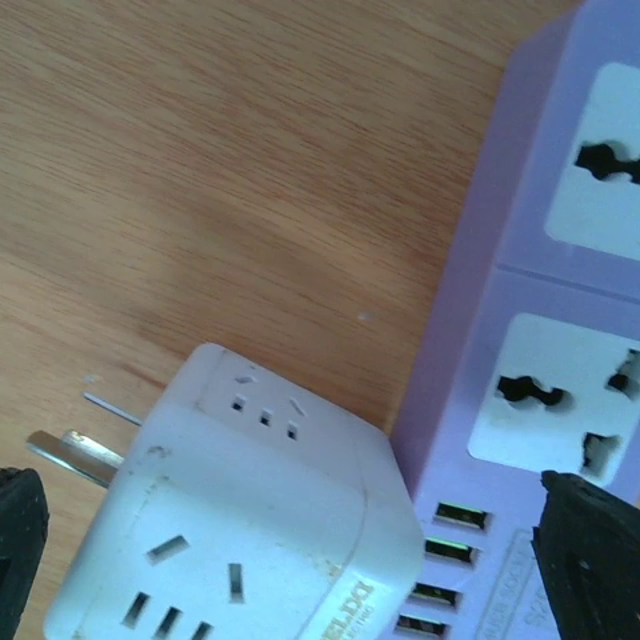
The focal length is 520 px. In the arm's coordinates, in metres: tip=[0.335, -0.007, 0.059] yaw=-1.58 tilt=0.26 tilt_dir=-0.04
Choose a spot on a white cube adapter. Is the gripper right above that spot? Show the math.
White cube adapter: at (248, 534)
Where the gripper would land: (287, 501)
Error right in the picture ~ -0.006 m
Error up in the picture ~ -0.003 m
Picture right, in the arm's axes = (cos(yaw), sin(yaw)) = (cos(-1.58), sin(-1.58)) = (-0.009, -1.000)
Picture up, in the arm's axes = (-sin(yaw), cos(yaw)) = (1.000, -0.009)
Move = error right * picture right + error up * picture up = -0.006 * (-0.009, -1.000) + (-0.003) * (1.000, -0.009) = (-0.003, 0.006) m
Goal = tip + move = (0.335, -0.007) + (-0.003, 0.006) = (0.332, -0.001) m
Length of the move = sqrt((-0.003)**2 + 0.006**2) = 0.007 m
Lined up (within 0.02 m)? 0.007 < 0.02, so yes
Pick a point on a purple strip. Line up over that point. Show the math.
Purple strip: at (582, 334)
Where the gripper would land: (287, 501)
Error right in the picture ~ 0.062 m
Error up in the picture ~ 0.028 m
Picture right, in the arm's axes = (cos(yaw), sin(yaw)) = (cos(-1.58), sin(-1.58)) = (-0.009, -1.000)
Picture up, in the arm's axes = (-sin(yaw), cos(yaw)) = (1.000, -0.009)
Move = error right * picture right + error up * picture up = 0.062 * (-0.009, -1.000) + 0.028 * (1.000, -0.009) = (0.027, -0.062) m
Goal = tip + move = (0.335, -0.007) + (0.027, -0.062) = (0.362, -0.069) m
Length of the move = sqrt(0.027**2 + (-0.062)**2) = 0.068 m
Lined up before moving (within 0.02 m)? 0.068 >= 0.02, so no
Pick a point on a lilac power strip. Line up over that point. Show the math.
Lilac power strip: at (608, 334)
Where the gripper would land: (287, 501)
Error right in the picture ~ 0.067 m
Error up in the picture ~ 0.028 m
Picture right, in the arm's axes = (cos(yaw), sin(yaw)) = (cos(-1.58), sin(-1.58)) = (-0.009, -1.000)
Picture up, in the arm's axes = (-sin(yaw), cos(yaw)) = (1.000, -0.009)
Move = error right * picture right + error up * picture up = 0.067 * (-0.009, -1.000) + 0.028 * (1.000, -0.009) = (0.027, -0.067) m
Goal = tip + move = (0.335, -0.007) + (0.027, -0.067) = (0.362, -0.074) m
Length of the move = sqrt(0.027**2 + (-0.067)**2) = 0.072 m
Lined up before moving (within 0.02 m)? 0.072 >= 0.02, so no
